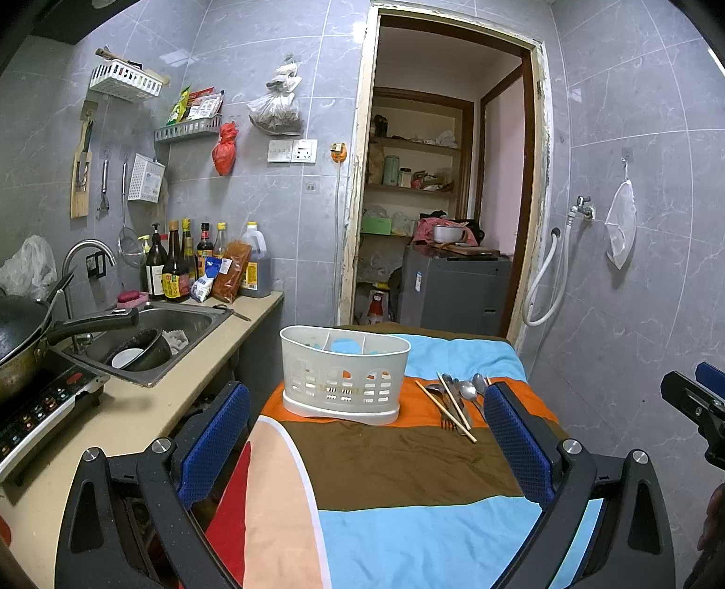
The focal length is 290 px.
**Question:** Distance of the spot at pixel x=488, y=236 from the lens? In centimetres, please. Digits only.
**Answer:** 180.2

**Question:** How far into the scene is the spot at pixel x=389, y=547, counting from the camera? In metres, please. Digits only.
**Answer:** 0.206

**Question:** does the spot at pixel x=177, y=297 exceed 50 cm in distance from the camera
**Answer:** Yep.

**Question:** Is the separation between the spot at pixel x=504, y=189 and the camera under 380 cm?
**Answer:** Yep.

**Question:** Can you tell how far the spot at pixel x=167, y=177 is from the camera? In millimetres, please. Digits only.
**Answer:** 889

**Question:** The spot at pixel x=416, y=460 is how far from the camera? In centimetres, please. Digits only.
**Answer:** 33.7

